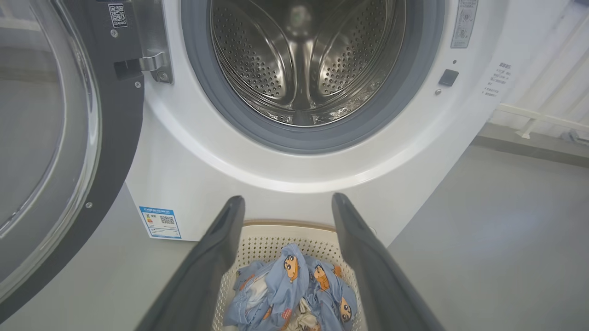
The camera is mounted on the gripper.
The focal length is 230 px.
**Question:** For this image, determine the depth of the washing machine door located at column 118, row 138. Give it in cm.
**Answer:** 23.9

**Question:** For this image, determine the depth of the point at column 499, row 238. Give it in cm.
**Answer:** 72.8

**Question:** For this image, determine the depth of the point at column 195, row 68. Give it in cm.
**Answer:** 28.5

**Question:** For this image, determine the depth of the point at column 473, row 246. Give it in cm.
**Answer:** 68.3

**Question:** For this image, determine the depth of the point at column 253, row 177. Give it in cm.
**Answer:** 40.7

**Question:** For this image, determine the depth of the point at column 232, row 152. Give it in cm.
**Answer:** 37.9

